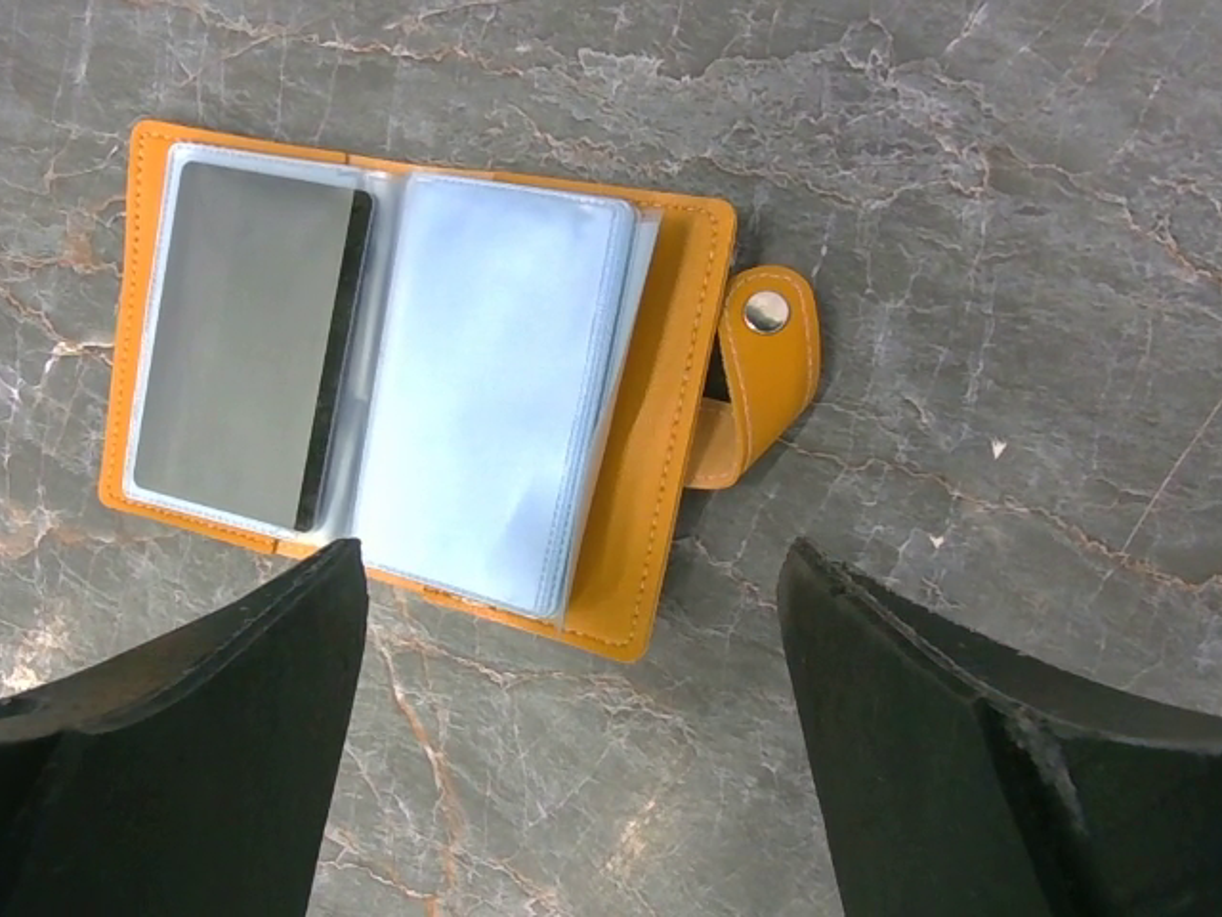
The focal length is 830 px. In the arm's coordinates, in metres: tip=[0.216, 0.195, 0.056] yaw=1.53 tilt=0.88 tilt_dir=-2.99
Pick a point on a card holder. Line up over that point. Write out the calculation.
Card holder: at (653, 440)
Spot straight below the gripper: (607, 533)
Offset right in the picture ≈ 0.010 m
Offset up in the picture ≈ 0.020 m
Picture right, in the arm's axes = (cos(yaw), sin(yaw)) = (cos(1.53), sin(1.53)) = (0.041, 0.999)
Picture up, in the arm's axes = (-sin(yaw), cos(yaw)) = (-0.999, 0.041)
Move = offset right × picture right + offset up × picture up = 0.010 × (0.041, 0.999) + 0.020 × (-0.999, 0.041) = (-0.020, 0.011) m
Target = tip + move = (0.216, 0.195) + (-0.020, 0.011) = (0.196, 0.206) m
Length of the move = √((-0.020)² + 0.011²) = 0.023 m
Lined up before the move (within 0.02 m)? 0.023 ≥ 0.02, so no
